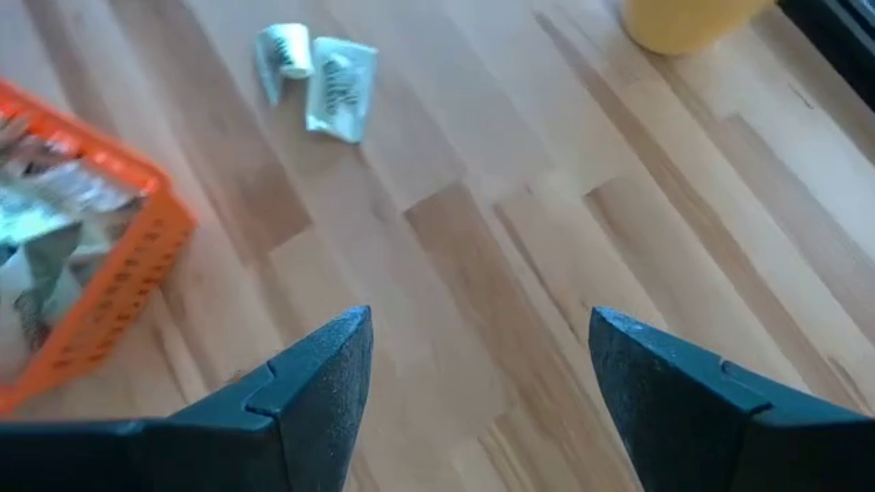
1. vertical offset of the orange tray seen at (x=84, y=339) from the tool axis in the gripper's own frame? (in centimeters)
It's 5.0 cm down in the gripper's frame.
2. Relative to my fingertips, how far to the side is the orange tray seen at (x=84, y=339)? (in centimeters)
Around 17.0 cm to the left.
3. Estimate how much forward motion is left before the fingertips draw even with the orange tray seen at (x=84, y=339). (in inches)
About 2.8 in along the axis.
